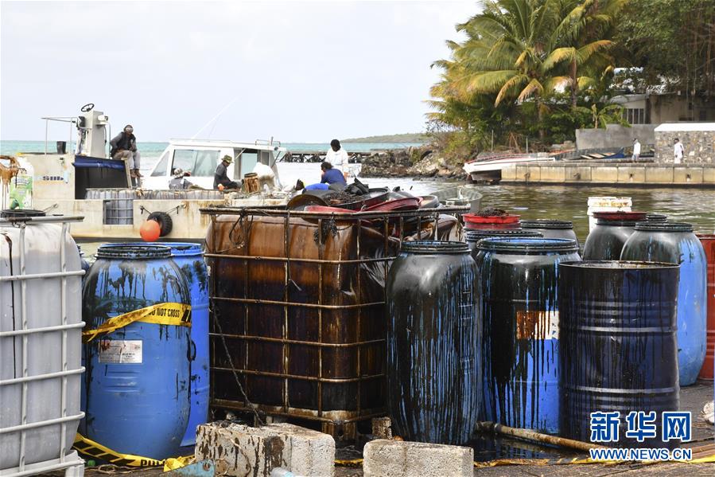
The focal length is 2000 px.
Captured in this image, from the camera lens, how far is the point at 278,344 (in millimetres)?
12734

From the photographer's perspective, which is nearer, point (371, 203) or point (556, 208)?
point (371, 203)

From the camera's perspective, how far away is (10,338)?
930 centimetres

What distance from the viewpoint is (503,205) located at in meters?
77.9

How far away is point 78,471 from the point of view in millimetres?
9977

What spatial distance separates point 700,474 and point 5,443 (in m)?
3.86

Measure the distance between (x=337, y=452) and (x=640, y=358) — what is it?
1.97 metres

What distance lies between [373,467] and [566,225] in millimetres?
6539

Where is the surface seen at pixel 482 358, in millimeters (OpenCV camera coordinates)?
(805, 774, 12891)

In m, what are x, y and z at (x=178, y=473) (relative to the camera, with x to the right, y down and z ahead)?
(-0.95, 1.25, 10.63)

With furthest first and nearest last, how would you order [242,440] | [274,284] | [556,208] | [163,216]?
[556,208]
[163,216]
[274,284]
[242,440]

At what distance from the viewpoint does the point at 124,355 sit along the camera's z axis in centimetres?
1106

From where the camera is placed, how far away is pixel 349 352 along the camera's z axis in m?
12.3

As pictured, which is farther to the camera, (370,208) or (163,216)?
(163,216)

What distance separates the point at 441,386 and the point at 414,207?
1.92 m

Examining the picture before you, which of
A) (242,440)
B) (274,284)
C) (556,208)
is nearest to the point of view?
(242,440)

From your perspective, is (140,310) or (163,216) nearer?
(140,310)

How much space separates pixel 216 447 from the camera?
1088 centimetres

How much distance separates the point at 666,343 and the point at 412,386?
151 centimetres

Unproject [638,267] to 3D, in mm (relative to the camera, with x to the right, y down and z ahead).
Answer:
(1680, 171, 11969)

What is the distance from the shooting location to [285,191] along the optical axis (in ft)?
139

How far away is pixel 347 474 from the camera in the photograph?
444 inches

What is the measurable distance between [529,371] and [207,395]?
2.07 metres
